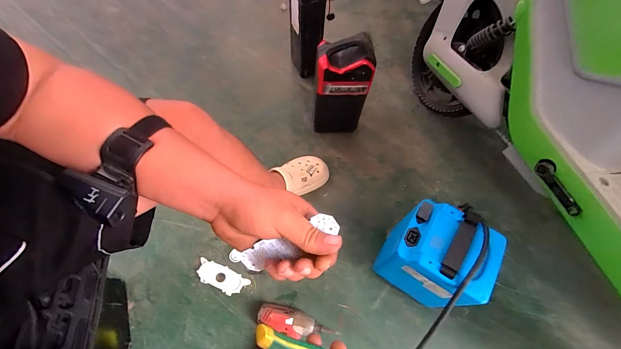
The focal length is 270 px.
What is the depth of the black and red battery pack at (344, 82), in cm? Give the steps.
Opposite edges: (347, 36), (343, 132)
Real size ≈ 29.7 cm
Size in pixels = √((347 - 343)² + (132 - 36)²) = 96 px
Depth = focal length · real size / size in pixels = 270 · 29.7 / 96 = 83.5 cm
